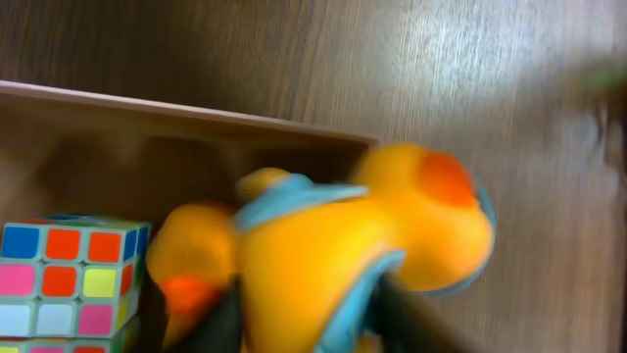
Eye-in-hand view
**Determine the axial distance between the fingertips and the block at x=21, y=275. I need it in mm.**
I'd say 50 millimeters.

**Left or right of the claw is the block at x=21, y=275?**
Pretty sure it's left.

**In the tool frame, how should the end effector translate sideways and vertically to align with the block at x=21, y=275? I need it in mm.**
Move the gripper 147 millimeters to the left and 42 millimeters down.

